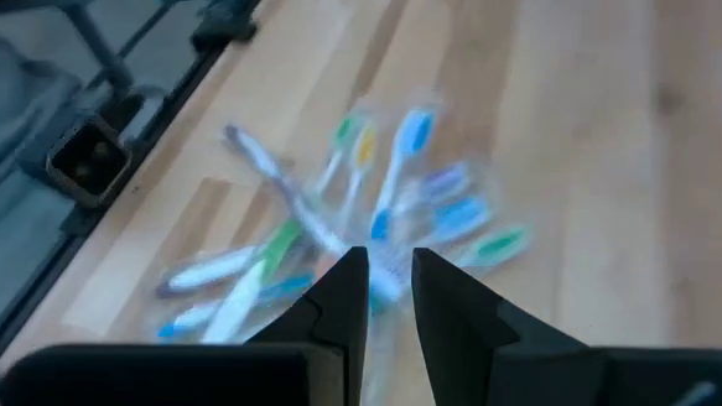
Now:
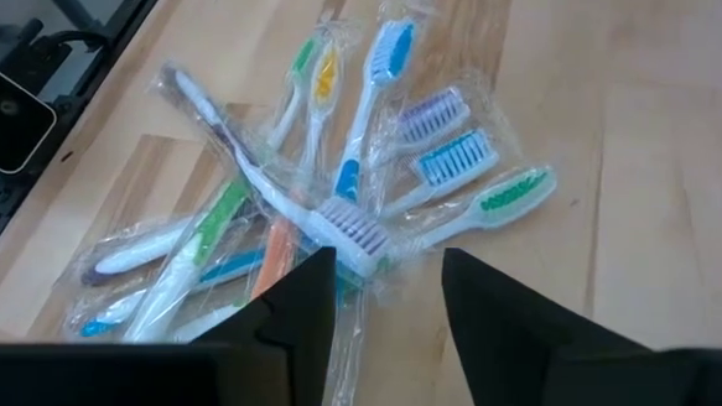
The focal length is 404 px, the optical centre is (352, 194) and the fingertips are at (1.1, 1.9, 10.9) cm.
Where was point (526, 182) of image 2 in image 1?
[510, 236]
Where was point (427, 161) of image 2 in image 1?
[440, 214]
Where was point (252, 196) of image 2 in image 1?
[303, 233]
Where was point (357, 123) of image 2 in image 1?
[387, 182]
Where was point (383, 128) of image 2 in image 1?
[407, 188]
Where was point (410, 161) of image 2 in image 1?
[427, 213]
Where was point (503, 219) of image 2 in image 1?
[493, 261]
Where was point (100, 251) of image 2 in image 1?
[173, 270]
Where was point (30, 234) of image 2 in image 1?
[106, 253]
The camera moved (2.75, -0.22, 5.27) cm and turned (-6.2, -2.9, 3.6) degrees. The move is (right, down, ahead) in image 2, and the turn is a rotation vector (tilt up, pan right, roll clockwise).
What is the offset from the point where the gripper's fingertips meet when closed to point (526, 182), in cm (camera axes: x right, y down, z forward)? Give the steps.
Match in image 1: (510, 236)
Lens distortion: small
With the camera's turn undone = (510, 236) rotated by (6.2, 2.9, -3.6) degrees = (534, 182)
Shift in x = 534 − 526 = 8 px, too small to triangulate
Depth ≈ 14.2 cm
Right of the camera = (x − centre x) × depth ÷ focal length = (526 − 352) × 14.2 ÷ 404 = 6.1 cm
Down from the camera = (y − centre y) × depth ÷ focal length = (182 − 194) × 14.2 ÷ 404 = -0.4 cm
Offset = (right, down, depth) − fingertips = (6.1, -0.4, 14.2) − (1.1, 1.9, 10.9) = (5.0, -2.3, 3.3) cm
If I closed now, would that point be between the fingertips? no
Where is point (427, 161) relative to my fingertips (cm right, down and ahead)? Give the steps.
Match in image 1: (440, 214)
Lens distortion: small
With the camera's turn undone = (440, 214) rotated by (6.2, 2.9, -3.6) degrees = (462, 164)
Shift in x = 462 − 427 = 35 px
Pixels from centre = 462 − 352 = 110 px
Depth = (focal length × move right − pixels from centre × move ahead) ÷ shift = (404 × 2.75 − 110 × 5.27) ÷ 35 = (1111 − 579.7) ÷ 35 = 531.3 ÷ 35 = 15.2 cm
Right of the camera = (x − centre x) × depth ÷ focal length = (427 − 352) × 15.2 ÷ 404 = 2.8 cm
Down from the camera = (y − centre y) × depth ÷ focal length = (161 − 194) × 15.2 ÷ 404 = -1.2 cm
Offset = (right, down, depth) − fingertips = (2.8, -1.2, 15.2) − (1.1, 1.9, 10.9) = (1.7, -3.1, 4.3) cm
If I closed now, would that point be between the fingertips? no
